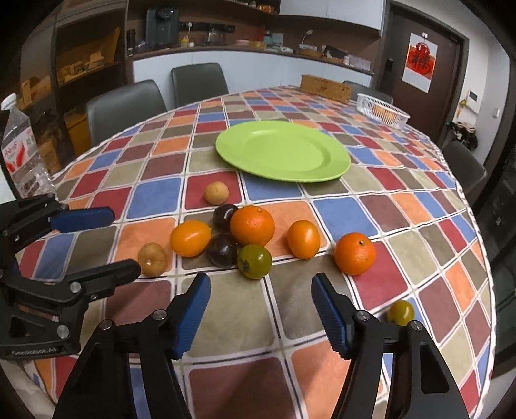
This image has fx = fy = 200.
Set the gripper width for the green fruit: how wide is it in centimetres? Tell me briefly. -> My estimate is 2.8 cm.
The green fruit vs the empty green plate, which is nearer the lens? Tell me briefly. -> The green fruit, by the look of it.
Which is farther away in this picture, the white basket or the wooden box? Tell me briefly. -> My answer is the wooden box.
